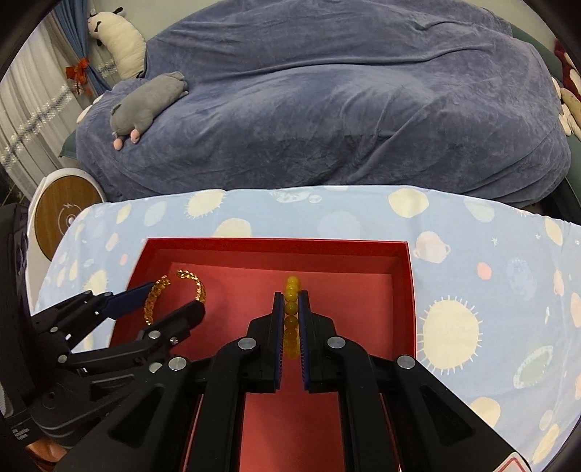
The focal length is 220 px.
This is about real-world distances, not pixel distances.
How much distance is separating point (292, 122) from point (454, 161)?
1.640ft

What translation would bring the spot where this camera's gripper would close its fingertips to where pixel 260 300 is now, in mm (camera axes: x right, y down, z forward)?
(-28, 13, 64)

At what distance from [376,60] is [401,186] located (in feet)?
2.532

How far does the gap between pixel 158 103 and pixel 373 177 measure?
0.922 metres

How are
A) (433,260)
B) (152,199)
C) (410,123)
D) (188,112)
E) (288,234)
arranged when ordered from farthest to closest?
(188,112) > (410,123) > (152,199) > (288,234) > (433,260)

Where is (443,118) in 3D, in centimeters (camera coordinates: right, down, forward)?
(42.3, -34.9, 44.7)

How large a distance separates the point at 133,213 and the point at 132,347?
32.1 centimetres

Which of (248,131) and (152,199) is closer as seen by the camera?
(152,199)

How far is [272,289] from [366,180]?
0.584 meters

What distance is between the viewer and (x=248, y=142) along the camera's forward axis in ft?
2.025

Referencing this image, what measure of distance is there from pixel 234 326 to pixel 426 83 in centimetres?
86.8

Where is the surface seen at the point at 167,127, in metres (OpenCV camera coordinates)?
(-0.457, -0.432, 0.659)

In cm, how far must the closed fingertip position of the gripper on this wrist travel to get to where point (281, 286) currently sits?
6.6

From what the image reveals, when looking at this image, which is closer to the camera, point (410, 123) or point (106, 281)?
point (106, 281)

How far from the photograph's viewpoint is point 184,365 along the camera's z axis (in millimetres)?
61

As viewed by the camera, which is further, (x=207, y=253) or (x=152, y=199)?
(x=152, y=199)

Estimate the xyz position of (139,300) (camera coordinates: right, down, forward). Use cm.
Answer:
(-12.5, 4.7, 15.1)

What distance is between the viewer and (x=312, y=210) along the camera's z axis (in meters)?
0.238

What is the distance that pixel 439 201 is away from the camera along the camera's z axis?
0.210m

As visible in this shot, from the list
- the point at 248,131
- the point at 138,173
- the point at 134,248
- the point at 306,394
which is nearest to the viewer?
the point at 306,394

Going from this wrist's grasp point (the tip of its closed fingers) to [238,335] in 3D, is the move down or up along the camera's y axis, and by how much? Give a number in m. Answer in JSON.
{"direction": "down", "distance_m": 0.042}

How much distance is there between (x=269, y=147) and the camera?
2.039ft

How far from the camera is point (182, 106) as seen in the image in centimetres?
72.2

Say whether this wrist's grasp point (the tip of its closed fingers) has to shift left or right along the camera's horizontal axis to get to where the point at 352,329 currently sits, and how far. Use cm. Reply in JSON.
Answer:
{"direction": "right", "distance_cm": 4.6}

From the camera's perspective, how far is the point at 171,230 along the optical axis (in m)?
0.269

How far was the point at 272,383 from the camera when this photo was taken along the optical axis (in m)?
0.061

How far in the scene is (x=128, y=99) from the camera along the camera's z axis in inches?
24.15
